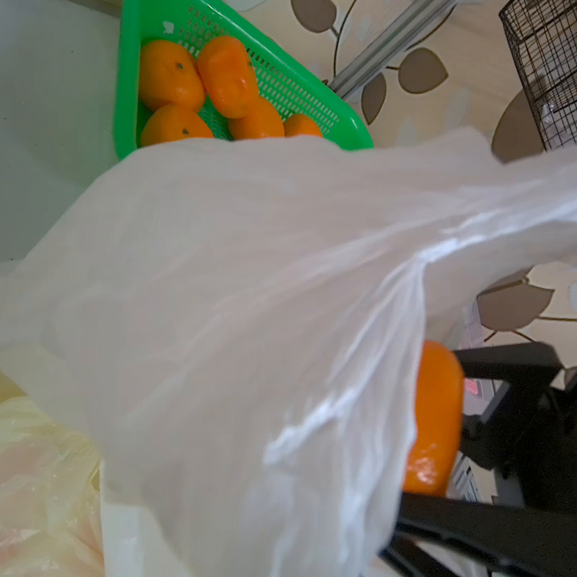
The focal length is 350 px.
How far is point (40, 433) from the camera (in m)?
0.268
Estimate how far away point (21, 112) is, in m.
0.312
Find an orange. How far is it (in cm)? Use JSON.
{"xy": [171, 83], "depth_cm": 36.9}
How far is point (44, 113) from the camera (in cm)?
32.5
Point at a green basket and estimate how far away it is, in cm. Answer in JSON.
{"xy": [188, 20], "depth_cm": 37.3}
